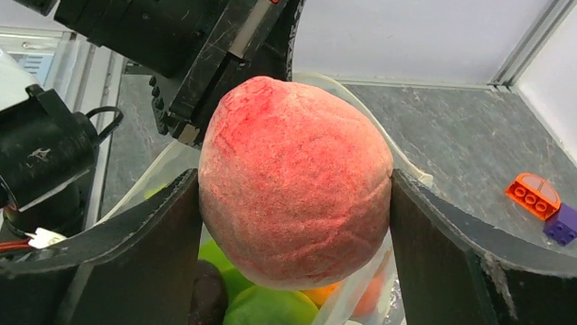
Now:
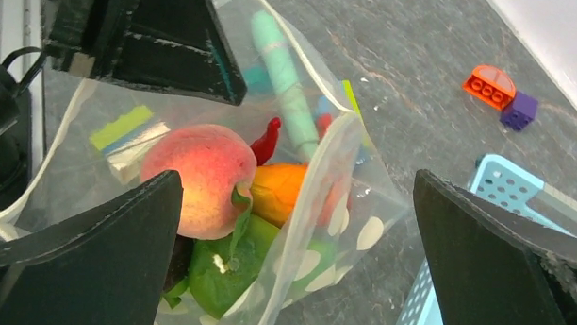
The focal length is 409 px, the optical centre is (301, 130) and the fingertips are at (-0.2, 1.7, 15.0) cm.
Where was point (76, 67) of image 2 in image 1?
[185, 136]
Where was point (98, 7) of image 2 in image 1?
[209, 89]
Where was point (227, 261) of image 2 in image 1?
out of view
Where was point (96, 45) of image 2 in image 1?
[199, 119]
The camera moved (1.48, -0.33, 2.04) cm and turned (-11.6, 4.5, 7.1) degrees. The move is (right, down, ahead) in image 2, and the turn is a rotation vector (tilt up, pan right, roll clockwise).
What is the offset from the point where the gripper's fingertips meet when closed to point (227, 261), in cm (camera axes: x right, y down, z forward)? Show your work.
Match in image 1: out of view, so can't triangulate
Depth by eye ≈ 26.1 cm
Right of the camera = (x - centre x) * depth / focal length = (227 - 301) * 26.1 / 409 = -4.7 cm
Down from the camera = (y - centre y) * depth / focal length = (261 - 130) * 26.1 / 409 = 8.4 cm
From the fingertips = (right, down, depth) - fingertips = (-4.7, 8.4, 26.1) - (-0.2, 1.7, 15.0) = (-4.5, 6.7, 11.1) cm
Would the fingertips close on that exact spot? no
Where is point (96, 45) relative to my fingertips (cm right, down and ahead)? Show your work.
Match in image 1: (199, 119)
Lens distortion: small
Without the rotation = (199, 119) rotated by (11.6, -4.5, -7.1) degrees = (155, 49)
Parallax in x = 155 - 96 = 59 px
Pixels from centre = 155 - 301 = -146 px
Depth = (focal length * move right - pixels from centre * move ahead) / parallax = (409 * 1.48 - (-146) * 2.04) / 59 = (605.32 - (-297.84)) / 59 = 903.16 / 59 = 15.3 cm
Right of the camera = (x - centre x) * depth / focal length = (96 - 301) * 15.3 / 409 = -7.7 cm
Down from the camera = (y - centre y) * depth / focal length = (45 - 130) * 15.3 / 409 = -3.2 cm
From the fingertips = (right, down, depth) - fingertips = (-7.7, -3.2, 15.3) - (-0.2, 1.7, 15.0) = (-7.5, -4.9, 0.3) cm
Would the fingertips close on that exact spot? no
